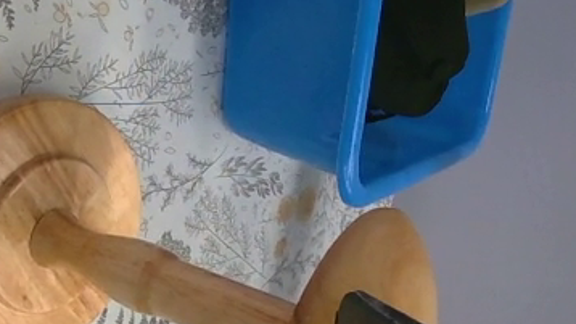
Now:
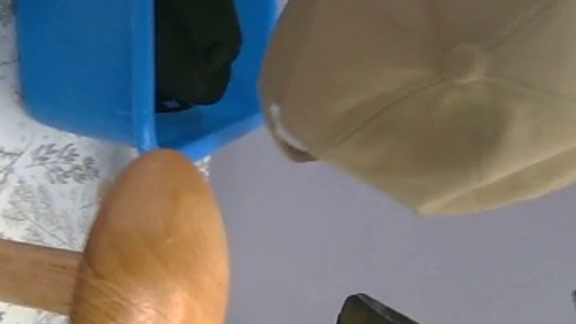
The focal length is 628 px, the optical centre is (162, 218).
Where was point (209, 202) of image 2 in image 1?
[428, 273]
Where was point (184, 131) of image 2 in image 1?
[387, 156]
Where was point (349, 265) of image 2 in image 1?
[542, 321]
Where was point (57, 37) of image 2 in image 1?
[267, 54]
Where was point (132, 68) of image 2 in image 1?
[344, 96]
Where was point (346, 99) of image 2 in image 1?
moved
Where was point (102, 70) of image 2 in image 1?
[310, 93]
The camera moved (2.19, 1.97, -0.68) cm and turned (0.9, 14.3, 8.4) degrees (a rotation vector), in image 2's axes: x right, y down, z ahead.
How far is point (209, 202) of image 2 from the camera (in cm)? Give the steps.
In image 1: (428, 273)
Lens distortion: small
Without the rotation = (428, 273) rotated by (-0.9, -14.3, -8.4) degrees = (264, 253)
Disparity in x = 264 - 209 = 55 px
Pixels from centre = 264 - 162 = 102 px
Depth = (focal length × move right - pixels from centre × move ahead) / disparity = (628 × 2.19 - 102 × (-0.68)) / 55 = (1375.32 - (-69.36)) / 55 = 1444.68 / 55 = 26.3 cm
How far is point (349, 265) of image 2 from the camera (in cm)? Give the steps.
In image 1: (542, 321)
Lens distortion: small
Without the rotation = (542, 321) rotated by (-0.9, -14.3, -8.4) degrees = (363, 280)
Disparity in y = 280 - 265 = 15 px
Pixels from centre = 280 - 218 = 62 px
Depth = (focal length × move down - pixels from centre × move ahead) / disparity = (628 × 1.97 - 62 × (-0.68)) / 15 = (1237.16 - (-42.16)) / 15 = 1279.32 / 15 = 85.3 cm
